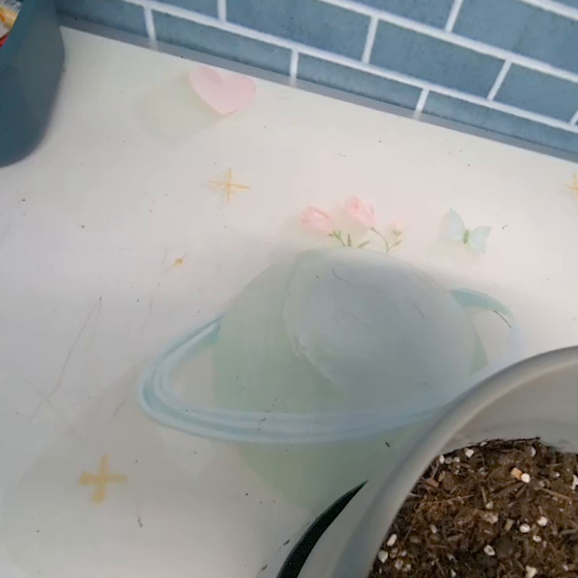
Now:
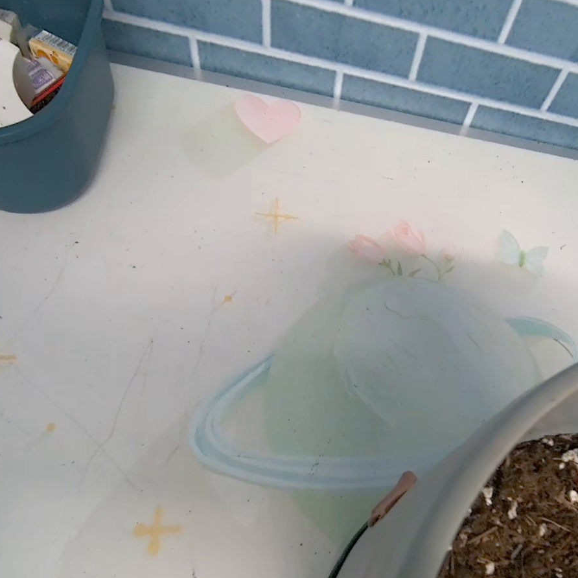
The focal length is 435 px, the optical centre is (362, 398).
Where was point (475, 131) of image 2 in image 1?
[427, 117]
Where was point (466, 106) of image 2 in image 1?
[417, 91]
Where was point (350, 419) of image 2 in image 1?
[298, 378]
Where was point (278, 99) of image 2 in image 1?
[233, 73]
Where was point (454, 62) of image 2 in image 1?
[405, 47]
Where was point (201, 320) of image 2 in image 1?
[151, 281]
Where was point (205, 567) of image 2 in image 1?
[151, 514]
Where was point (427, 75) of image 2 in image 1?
[379, 59]
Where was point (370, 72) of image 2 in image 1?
[325, 53]
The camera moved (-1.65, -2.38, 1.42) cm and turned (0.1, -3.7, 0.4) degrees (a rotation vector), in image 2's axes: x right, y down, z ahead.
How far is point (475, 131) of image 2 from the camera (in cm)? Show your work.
Match in image 1: (427, 117)
Lens distortion: small, but non-square pixels can throw off triangulation
Depth ≈ 41.9 cm
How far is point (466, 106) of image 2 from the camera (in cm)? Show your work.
Match in image 1: (417, 91)
Lens distortion: small, but non-square pixels can throw off triangulation
Depth ≈ 40.2 cm
